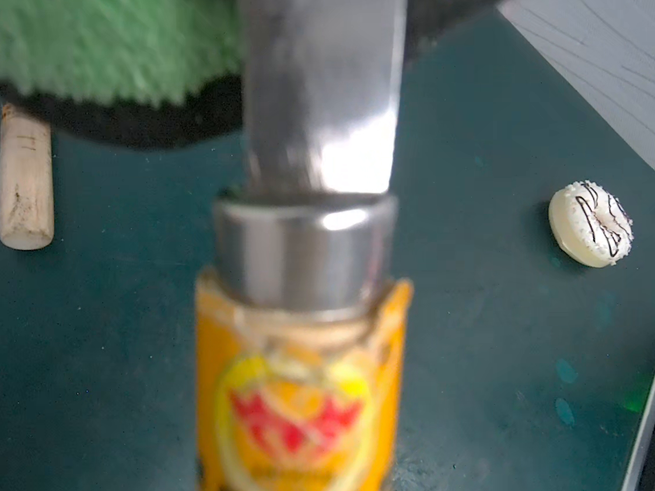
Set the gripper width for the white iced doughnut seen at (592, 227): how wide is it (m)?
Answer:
0.059 m
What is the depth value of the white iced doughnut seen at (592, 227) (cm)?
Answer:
31.1 cm
